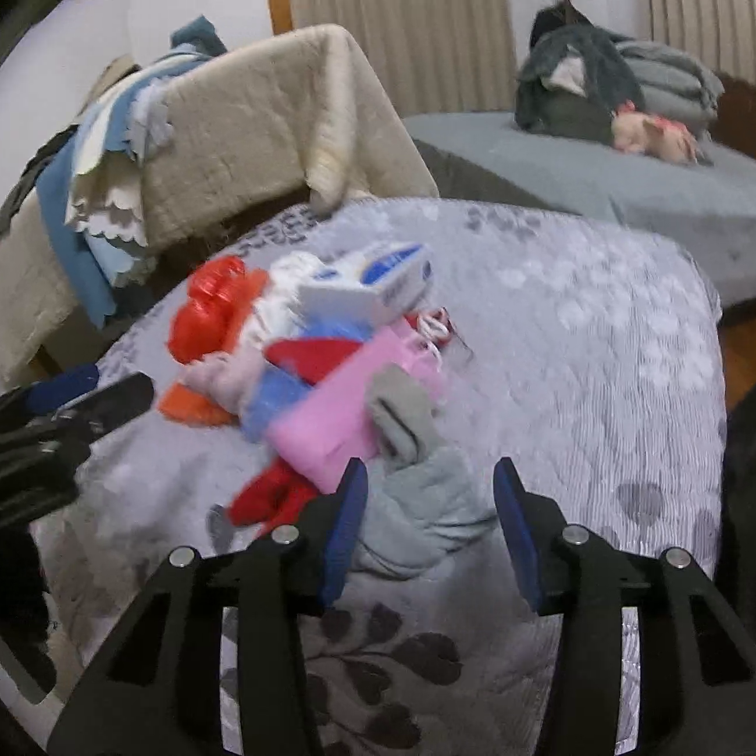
Based on the image, is the soft grey cloth at column 400, row 407 more than 10 mm across? -> yes
The location of the soft grey cloth at column 400, row 407: how do I move the red cloth at column 310, row 360 there, using the camera's left/right, up/down and forward/back? -> 45 mm to the right, 20 mm down, 27 mm back
